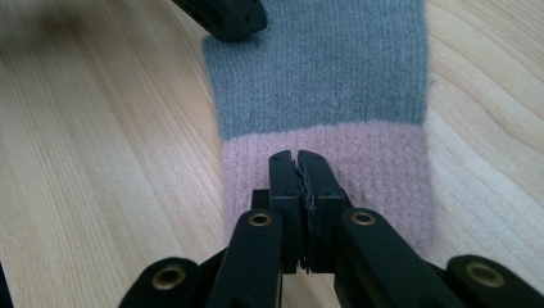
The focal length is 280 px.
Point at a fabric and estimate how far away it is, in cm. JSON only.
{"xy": [320, 82], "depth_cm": 13.2}
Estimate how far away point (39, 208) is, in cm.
14.0
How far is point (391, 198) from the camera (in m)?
0.10
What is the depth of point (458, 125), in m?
0.12
